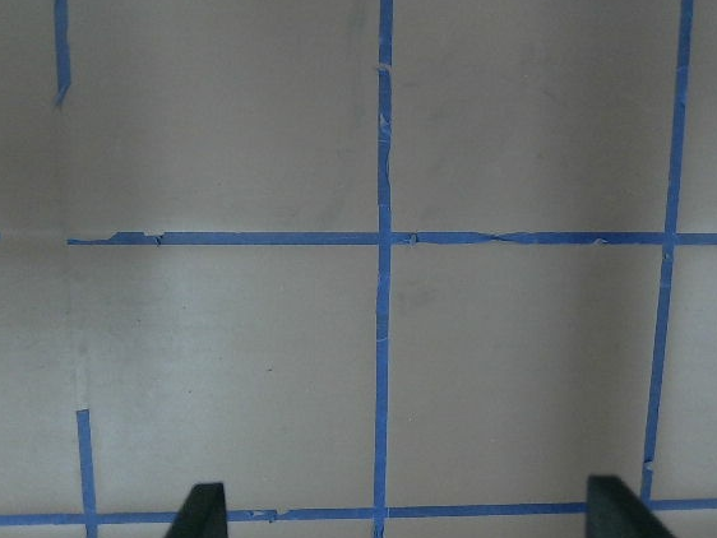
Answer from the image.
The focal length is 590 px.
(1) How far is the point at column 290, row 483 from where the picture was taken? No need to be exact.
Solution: 0.50 m
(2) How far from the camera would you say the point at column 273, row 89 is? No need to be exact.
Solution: 0.46 m
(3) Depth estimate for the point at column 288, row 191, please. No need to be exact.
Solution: 0.47 m
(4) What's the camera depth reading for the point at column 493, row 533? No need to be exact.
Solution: 0.52 m
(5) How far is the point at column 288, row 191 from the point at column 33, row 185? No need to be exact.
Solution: 0.20 m
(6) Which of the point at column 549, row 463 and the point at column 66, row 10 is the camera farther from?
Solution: the point at column 549, row 463
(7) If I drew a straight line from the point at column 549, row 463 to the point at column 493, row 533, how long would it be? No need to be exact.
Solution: 0.08 m
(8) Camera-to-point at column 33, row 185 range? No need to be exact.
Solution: 0.46 m
